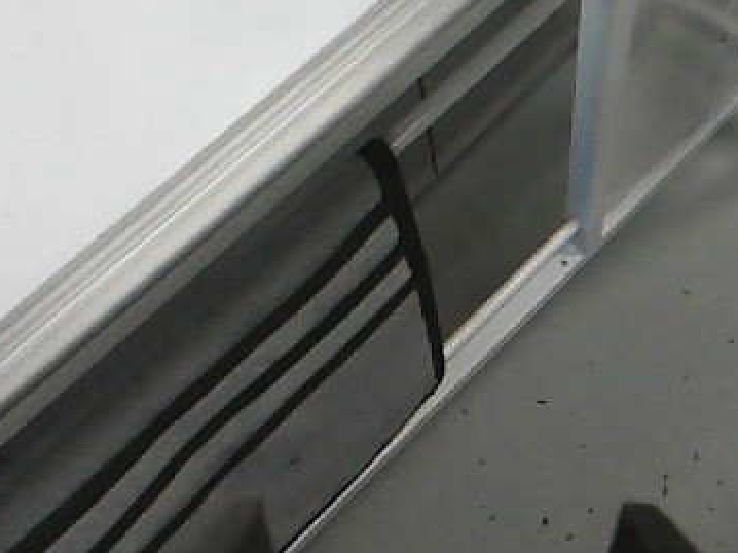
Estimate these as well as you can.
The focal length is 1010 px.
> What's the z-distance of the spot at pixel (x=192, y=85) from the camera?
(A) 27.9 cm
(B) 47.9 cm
A
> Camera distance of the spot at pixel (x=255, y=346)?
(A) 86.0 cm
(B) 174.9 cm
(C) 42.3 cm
C
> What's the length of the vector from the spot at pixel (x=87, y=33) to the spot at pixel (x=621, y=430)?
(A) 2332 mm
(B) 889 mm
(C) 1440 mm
B
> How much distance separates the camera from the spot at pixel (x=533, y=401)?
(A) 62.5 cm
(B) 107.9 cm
B
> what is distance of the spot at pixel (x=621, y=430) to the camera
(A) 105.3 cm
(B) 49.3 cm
A
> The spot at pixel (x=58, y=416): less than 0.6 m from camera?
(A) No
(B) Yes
B
